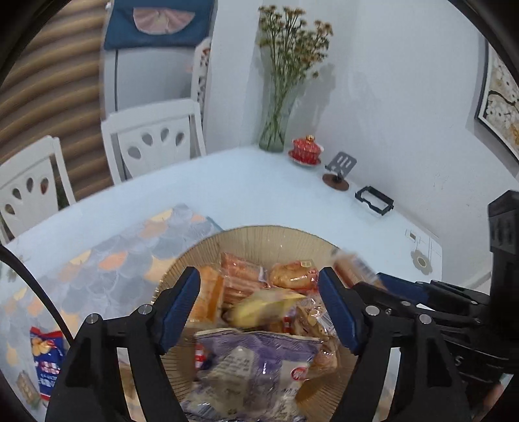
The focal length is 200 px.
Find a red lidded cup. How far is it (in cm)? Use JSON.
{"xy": [307, 150], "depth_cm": 56.7}
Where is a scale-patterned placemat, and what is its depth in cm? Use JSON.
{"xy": [107, 259], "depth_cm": 24.2}
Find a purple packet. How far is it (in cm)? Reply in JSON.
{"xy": [253, 357], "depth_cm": 10.8}
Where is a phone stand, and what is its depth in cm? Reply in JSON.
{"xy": [339, 169], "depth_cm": 52.1}
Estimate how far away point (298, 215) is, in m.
0.405
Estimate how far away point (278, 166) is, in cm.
57.2
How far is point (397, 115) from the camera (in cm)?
41.0
